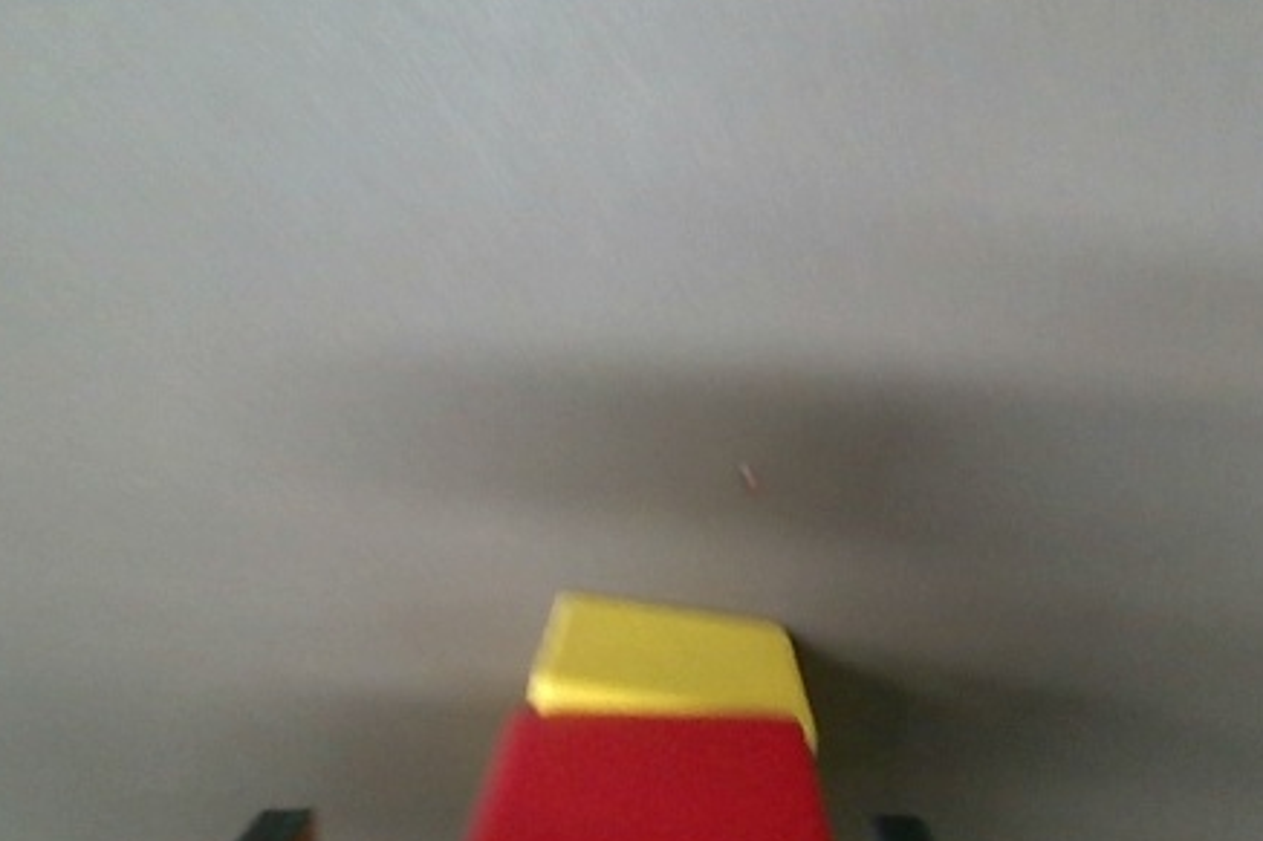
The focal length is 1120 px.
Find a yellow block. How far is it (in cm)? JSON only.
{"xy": [611, 657], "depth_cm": 22.3}
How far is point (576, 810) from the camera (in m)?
0.170
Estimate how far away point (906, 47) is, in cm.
22.4
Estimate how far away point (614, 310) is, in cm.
23.4
